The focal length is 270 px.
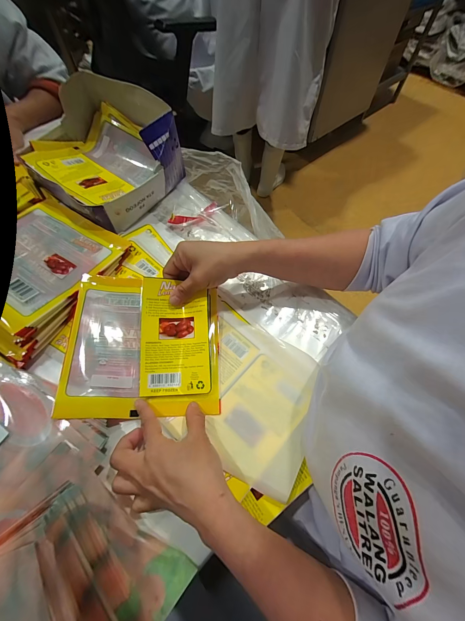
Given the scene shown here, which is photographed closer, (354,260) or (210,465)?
(210,465)

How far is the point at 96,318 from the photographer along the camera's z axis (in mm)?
340

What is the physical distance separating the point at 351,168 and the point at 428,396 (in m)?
1.78

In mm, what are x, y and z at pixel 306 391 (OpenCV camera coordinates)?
(84, 92, 311)

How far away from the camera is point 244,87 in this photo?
91.7cm

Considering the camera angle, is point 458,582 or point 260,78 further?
point 260,78

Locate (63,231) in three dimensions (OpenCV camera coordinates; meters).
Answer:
(-0.246, -0.116, 0.401)

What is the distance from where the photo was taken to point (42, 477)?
0.854ft

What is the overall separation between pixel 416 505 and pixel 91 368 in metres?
0.31

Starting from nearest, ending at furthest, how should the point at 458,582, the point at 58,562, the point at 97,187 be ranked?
1. the point at 458,582
2. the point at 58,562
3. the point at 97,187

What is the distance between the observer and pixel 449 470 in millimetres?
136

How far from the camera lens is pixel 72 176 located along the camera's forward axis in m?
0.44

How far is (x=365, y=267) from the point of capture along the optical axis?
33.7cm

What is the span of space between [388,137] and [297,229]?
3.608 feet

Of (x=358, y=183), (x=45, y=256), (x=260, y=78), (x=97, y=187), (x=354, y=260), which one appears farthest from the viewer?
(x=358, y=183)

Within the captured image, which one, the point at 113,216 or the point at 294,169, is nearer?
the point at 113,216

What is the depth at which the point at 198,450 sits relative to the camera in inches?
9.89

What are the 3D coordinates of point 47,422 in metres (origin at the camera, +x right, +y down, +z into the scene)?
(-0.189, 0.114, 0.281)

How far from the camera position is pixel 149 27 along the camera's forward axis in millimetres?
1046

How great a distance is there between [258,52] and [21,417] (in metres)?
1.12

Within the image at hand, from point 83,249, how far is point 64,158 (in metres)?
0.20

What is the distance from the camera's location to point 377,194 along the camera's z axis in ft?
5.08

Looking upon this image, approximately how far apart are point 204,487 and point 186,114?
1533 millimetres
